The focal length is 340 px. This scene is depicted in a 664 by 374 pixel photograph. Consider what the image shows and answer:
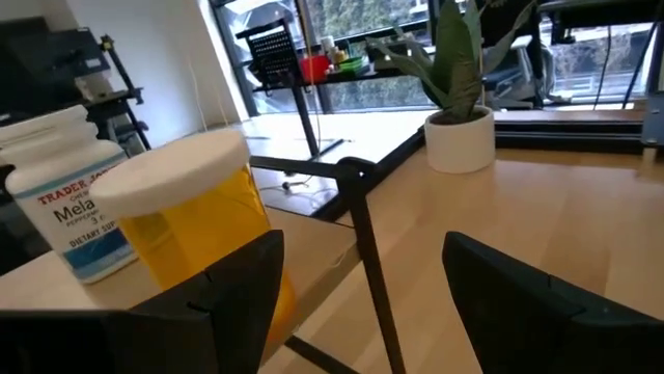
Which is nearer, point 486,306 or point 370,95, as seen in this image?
point 486,306

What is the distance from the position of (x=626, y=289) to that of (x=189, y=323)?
12.94 inches

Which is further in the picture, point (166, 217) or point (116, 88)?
point (116, 88)

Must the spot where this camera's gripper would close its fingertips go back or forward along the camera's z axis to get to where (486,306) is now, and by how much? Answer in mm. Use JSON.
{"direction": "back", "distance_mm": 27}

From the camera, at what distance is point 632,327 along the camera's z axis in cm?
4.7

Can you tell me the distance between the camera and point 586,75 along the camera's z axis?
2.395 meters

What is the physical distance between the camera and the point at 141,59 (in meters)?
2.993

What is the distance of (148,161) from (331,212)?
355 mm

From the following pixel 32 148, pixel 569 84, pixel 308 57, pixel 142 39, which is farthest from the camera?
pixel 142 39

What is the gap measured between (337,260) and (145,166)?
3.26 inches

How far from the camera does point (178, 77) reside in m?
3.264

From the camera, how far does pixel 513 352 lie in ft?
0.238

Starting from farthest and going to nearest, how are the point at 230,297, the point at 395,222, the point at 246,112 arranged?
the point at 246,112 > the point at 395,222 > the point at 230,297

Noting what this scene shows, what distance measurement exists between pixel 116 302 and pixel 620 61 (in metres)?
2.971

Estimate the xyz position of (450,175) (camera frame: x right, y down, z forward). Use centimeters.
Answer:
(17.1, -2.1, 49.4)

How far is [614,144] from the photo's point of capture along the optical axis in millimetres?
430

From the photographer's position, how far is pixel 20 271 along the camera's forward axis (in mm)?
207

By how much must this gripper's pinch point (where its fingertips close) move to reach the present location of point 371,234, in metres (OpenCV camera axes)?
(0.008, 0.002, 0.051)

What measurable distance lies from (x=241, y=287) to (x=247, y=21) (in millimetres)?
3778

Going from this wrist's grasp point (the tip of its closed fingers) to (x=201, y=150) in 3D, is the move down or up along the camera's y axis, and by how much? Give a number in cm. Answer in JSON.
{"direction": "up", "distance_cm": 3.2}

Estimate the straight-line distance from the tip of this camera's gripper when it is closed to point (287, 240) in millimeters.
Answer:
63

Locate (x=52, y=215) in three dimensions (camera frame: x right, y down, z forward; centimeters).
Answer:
(-13.7, 1.3, 16.1)

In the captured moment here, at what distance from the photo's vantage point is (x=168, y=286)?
11.4 centimetres

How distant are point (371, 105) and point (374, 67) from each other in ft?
4.527

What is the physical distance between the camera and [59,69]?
7.669ft

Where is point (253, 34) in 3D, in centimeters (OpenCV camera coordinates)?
(-53.5, -101.5, 220.2)

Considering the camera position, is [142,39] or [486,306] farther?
[142,39]
